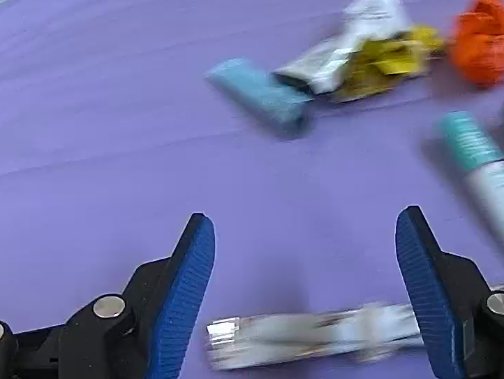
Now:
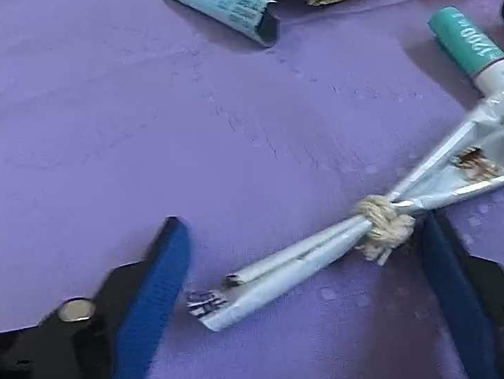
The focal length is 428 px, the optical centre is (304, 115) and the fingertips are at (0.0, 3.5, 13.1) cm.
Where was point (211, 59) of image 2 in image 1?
[248, 144]
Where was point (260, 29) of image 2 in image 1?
[289, 123]
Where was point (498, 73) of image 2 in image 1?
[485, 175]
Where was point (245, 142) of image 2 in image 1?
[272, 223]
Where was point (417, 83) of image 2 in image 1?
[420, 180]
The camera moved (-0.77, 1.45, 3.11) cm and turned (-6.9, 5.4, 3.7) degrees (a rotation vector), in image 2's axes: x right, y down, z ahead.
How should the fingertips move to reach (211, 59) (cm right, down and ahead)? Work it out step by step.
In image 1: (248, 144)
Lens distortion: small
Without the rotation = (248, 144) rotated by (6.9, -5.4, -3.7) degrees = (207, 97)
Parallax in y = 97 - 59 = 38 px
Pixels from centre = 97 - 115 = -18 px
Depth = (focal length * move down - pixels from centre * move ahead) / parallax = (428 * 1.45 - (-18) * 3.11) / 38 = (620.6 - (-55.98)) / 38 = 676.58 / 38 = 17.8 cm
Right of the camera = (x - centre x) * depth / focal length = (211 - 304) * 17.8 / 428 = -3.9 cm
Down from the camera = (y - centre y) * depth / focal length = (59 - 115) * 17.8 / 428 = -2.3 cm
Offset = (right, down, depth) - fingertips = (-3.9, -2.3, 17.8) - (0.0, 3.5, 13.1) = (-3.9, -5.8, 4.7) cm
Would the fingertips close on that exact spot? no
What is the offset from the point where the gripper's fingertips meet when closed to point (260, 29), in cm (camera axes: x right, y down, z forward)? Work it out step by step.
In image 1: (289, 123)
Lens distortion: small
Without the rotation = (289, 123) rotated by (6.9, -5.4, -3.7) degrees = (247, 73)
Parallax in y = 73 - 29 = 44 px
Pixels from centre = 73 - 115 = -42 px
Depth = (focal length * move down - pixels from centre * move ahead) / parallax = (428 * 1.45 - (-42) * 3.11) / 44 = (620.6 - (-130.62)) / 44 = 751.22 / 44 = 17.1 cm
Right of the camera = (x - centre x) * depth / focal length = (260 - 304) * 17.1 / 428 = -1.8 cm
Down from the camera = (y - centre y) * depth / focal length = (29 - 115) * 17.1 / 428 = -3.4 cm
Offset = (right, down, depth) - fingertips = (-1.8, -3.4, 17.1) - (0.0, 3.5, 13.1) = (-1.8, -6.9, 4.0) cm
Would the fingertips close on that exact spot? no
